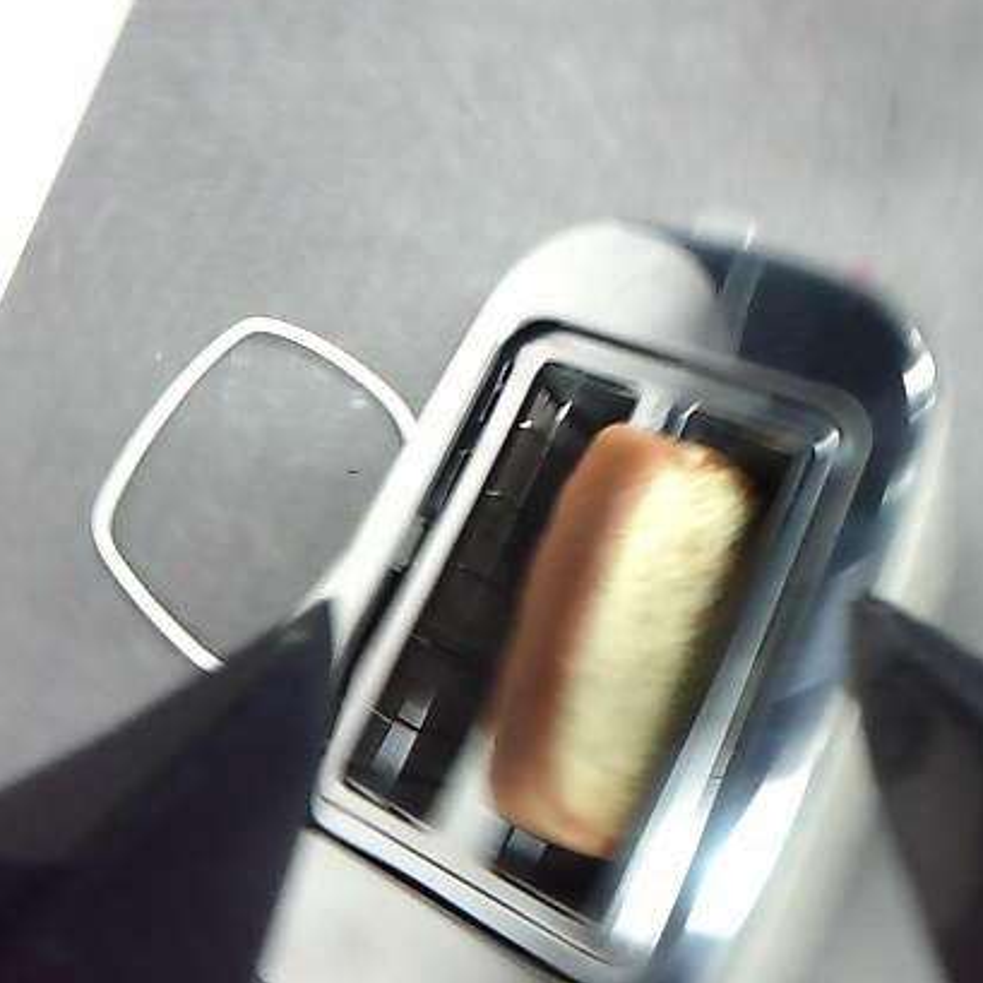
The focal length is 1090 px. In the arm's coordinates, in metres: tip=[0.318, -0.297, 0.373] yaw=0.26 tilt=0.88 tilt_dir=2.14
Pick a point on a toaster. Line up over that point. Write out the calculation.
Toaster: at (763, 359)
Where the gripper would land: (914, 876)
Offset right in the image ≈ -0.007 m
Offset up in the image ≈ 0.129 m
Image right, in the arm's axes = (cos(yaw), sin(yaw)) = (cos(0.26), sin(0.26)) = (0.966, 0.257)
Image up, in the arm's axes = (-sin(yaw), cos(yaw)) = (-0.257, 0.966)
Move = offset right × image right + offset up × image up = -0.007 × (0.966, 0.257) + 0.129 × (-0.257, 0.966) = (-0.040, 0.123) m
Goal = tip + move = (0.318, -0.297) + (-0.040, 0.123) = (0.278, -0.174) m
Distance to move = √((-0.040)² + 0.123²) = 0.129 m
Lined up already (within 0.02 m)? 0.129 ≥ 0.02, so no
